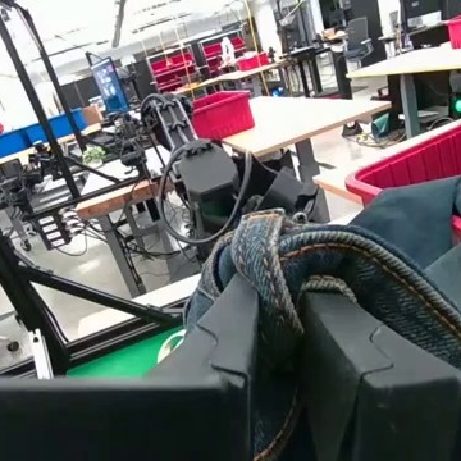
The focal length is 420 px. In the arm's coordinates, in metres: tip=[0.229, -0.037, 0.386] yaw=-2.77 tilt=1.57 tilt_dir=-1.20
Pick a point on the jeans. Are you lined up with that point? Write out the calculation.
Jeans: pixel (269, 256)
Spot straight below the gripper: (269, 301)
Offset right in the image: about 0.004 m
Offset up in the image: about -0.009 m (measured in the arm's xy plane; from this camera angle, the point appears above the landing spot)
Image right, in the arm's axes = (cos(yaw), sin(yaw)) = (cos(-2.77), sin(-2.77)) = (-0.932, -0.363)
Image up, in the arm's axes = (-sin(yaw), cos(yaw)) = (0.363, -0.932)
Move = offset right * image right + offset up * image up = 0.004 * (-0.932, -0.363) + (-0.009) * (0.363, -0.932) = (-0.007, 0.007) m
New position = tip + move = (0.229, -0.037) + (-0.007, 0.007) = (0.222, -0.030) m
Length of the move = sqrt((-0.007)^2 + 0.007^2) = 0.010 m
Lined up (within 0.02 m)? 0.010 < 0.02, so yes
